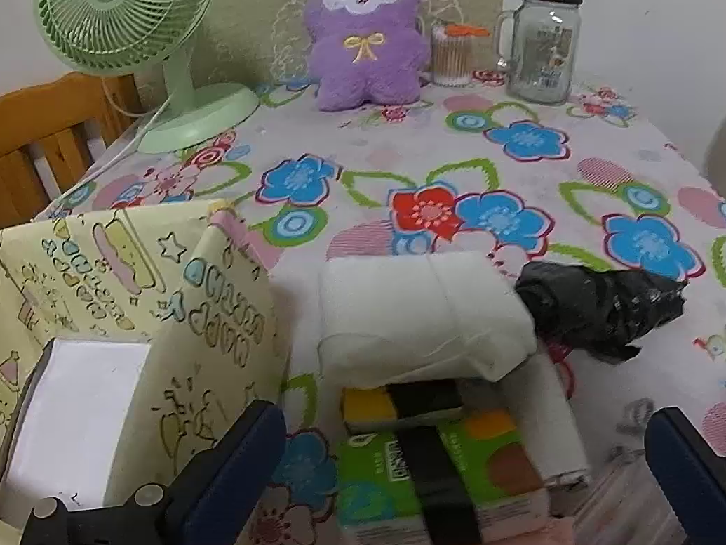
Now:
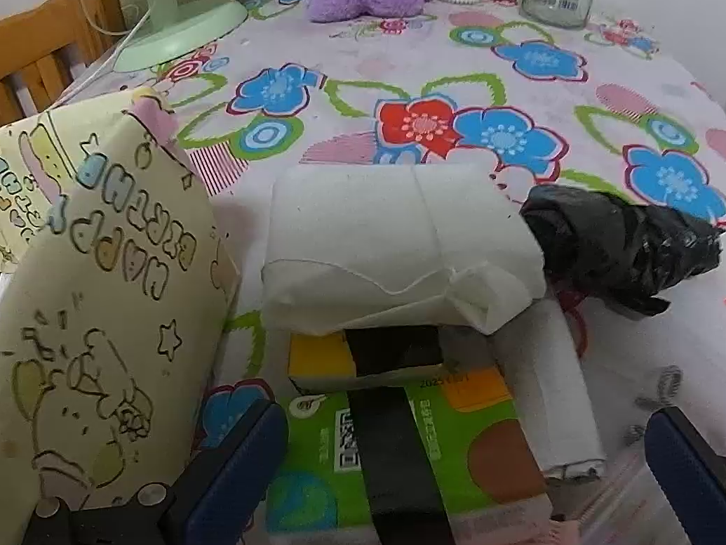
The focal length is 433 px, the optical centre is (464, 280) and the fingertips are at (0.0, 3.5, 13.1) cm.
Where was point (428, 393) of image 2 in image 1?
[454, 428]
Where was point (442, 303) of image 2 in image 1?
[460, 361]
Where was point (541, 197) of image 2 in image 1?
[530, 275]
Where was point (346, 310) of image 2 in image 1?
[389, 369]
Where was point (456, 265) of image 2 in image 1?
[469, 332]
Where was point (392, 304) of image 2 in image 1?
[423, 364]
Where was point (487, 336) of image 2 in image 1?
[494, 384]
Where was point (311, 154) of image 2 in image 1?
[336, 241]
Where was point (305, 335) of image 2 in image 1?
[357, 389]
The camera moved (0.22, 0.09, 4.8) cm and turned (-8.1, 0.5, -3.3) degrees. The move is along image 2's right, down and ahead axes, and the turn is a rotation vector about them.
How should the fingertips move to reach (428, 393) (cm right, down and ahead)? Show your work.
Same point in image 1: (454, 428)
Lens distortion: too large to triangulate
Depth by eye ~ 12.7 cm
Right of the camera = (x - centre x) * depth / focal length = (428 - 464) * 12.7 / 433 = -1.1 cm
Down from the camera = (y - centre y) * depth / focal length = (393 - 280) * 12.7 / 433 = 3.3 cm
From the fingertips = (right, down, depth) - fingertips = (-1.1, 3.3, 12.7) - (0.0, 3.5, 13.1) = (-1.1, -0.2, -0.4) cm
Is that point where the fingertips would close? yes
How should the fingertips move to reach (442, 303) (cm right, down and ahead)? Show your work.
Same point in image 1: (460, 361)
Lens distortion: too large to triangulate
Depth by eye ~ 12.4 cm
Right of the camera = (x - centre x) * depth / focal length = (442 - 464) * 12.4 / 433 = -0.6 cm
Down from the camera = (y - centre y) * depth / focal length = (303 - 280) * 12.4 / 433 = 0.7 cm
From the fingertips = (right, down, depth) - fingertips = (-0.6, 0.7, 12.4) - (0.0, 3.5, 13.1) = (-0.6, -2.8, -0.7) cm
Is that point where the fingertips would close? no
